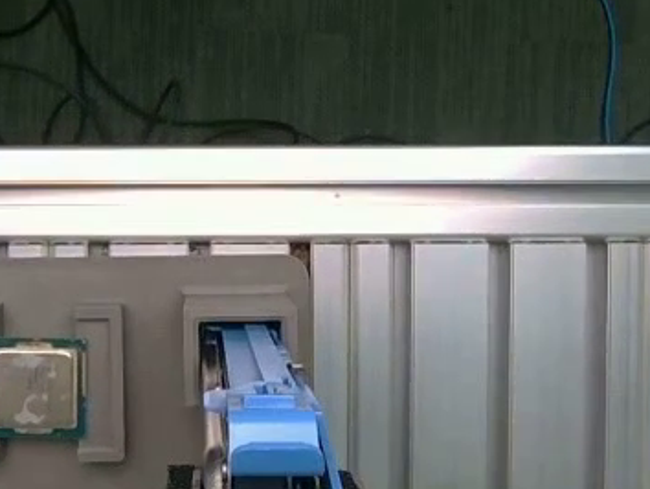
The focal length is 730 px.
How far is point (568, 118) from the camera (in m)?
1.132
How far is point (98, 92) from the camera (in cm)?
112.2
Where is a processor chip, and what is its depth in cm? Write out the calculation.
Pixel: (35, 375)
Endpoints: (35, 341), (35, 436)
Span in the image = 436 - 341 = 95 px
Actual span: about 3.6 cm
Distance = focal length * actual span / span in the image = 730 * 3.6 / 95 = 27.7 cm
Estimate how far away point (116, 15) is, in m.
1.122
